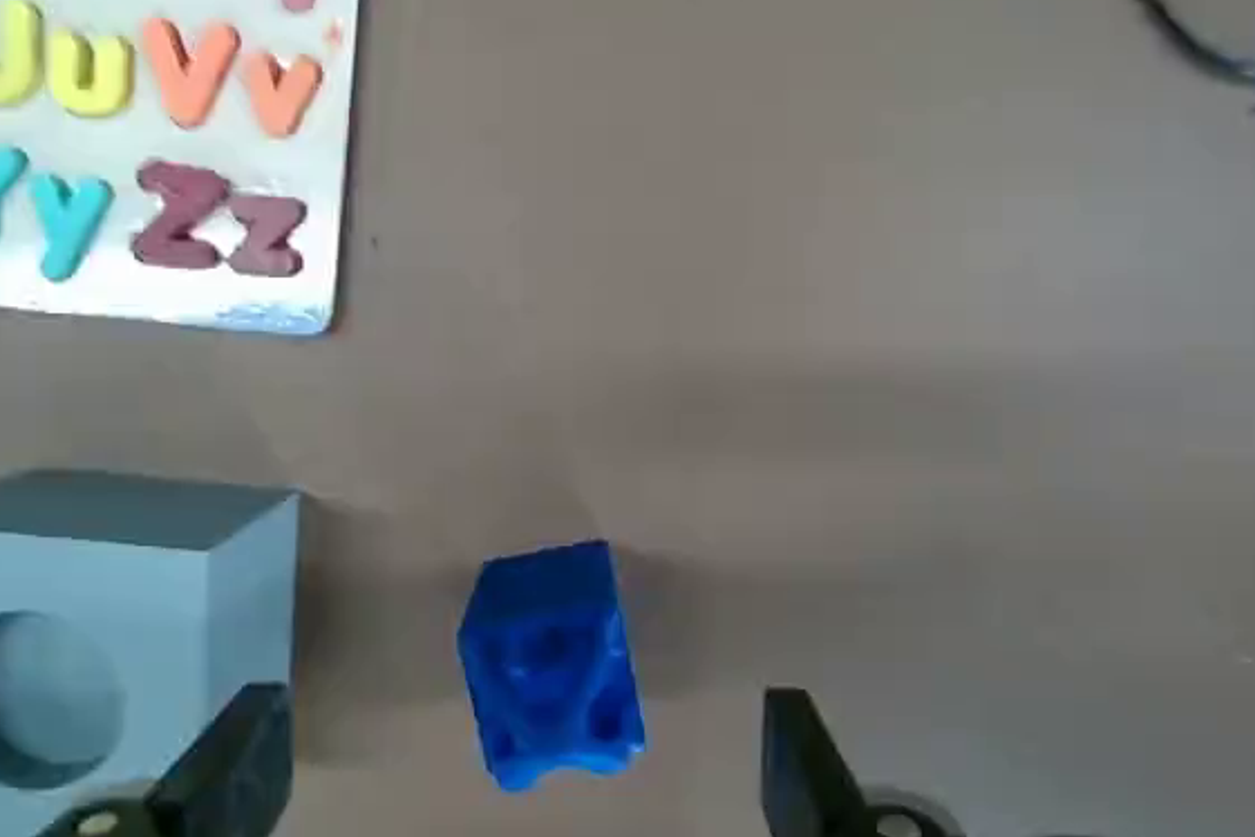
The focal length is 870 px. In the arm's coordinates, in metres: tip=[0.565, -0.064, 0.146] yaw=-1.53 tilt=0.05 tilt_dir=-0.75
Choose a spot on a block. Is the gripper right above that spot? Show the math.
Block: pixel (63, 623)
Spot straight below the gripper: (544, 531)
Gap right in the picture ≈ -0.130 m
Gap up in the picture ≈ -0.010 m
Picture right, in the arm's axes = (cos(yaw), sin(yaw)) = (cos(-1.53), sin(-1.53)) = (0.041, -0.999)
Picture up, in the arm's axes = (-sin(yaw), cos(yaw)) = (0.999, 0.041)
Move = gap right × picture right + gap up × picture up = -0.130 × (0.041, -0.999) + (-0.010) × (0.999, 0.041) = (-0.015, 0.129) m
Goal = tip + move = (0.565, -0.064) + (-0.015, 0.129) = (0.550, 0.065) m
Length of the move = √((-0.015)² + 0.129²) = 0.130 m
Lined up (within 0.02 m)? 0.130 ≥ 0.02, so no
